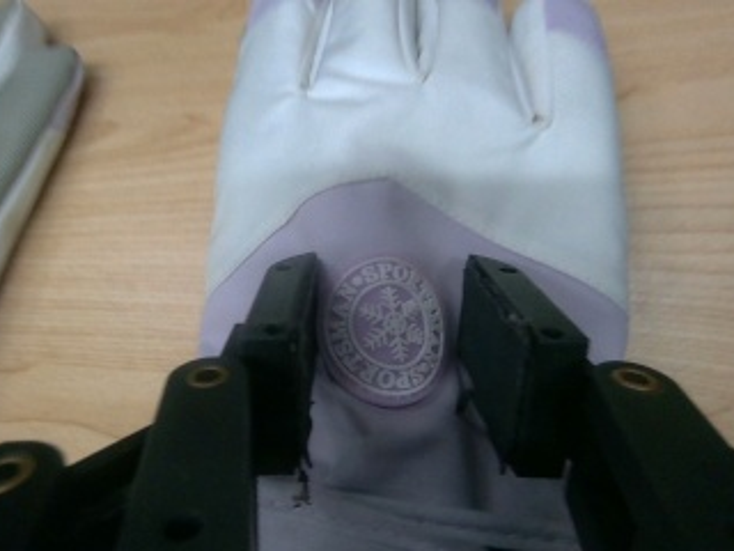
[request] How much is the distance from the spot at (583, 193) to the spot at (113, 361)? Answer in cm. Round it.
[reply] Around 14 cm
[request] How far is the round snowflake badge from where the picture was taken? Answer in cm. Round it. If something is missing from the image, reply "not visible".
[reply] Around 10 cm
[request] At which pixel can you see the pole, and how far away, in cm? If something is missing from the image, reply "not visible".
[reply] not visible
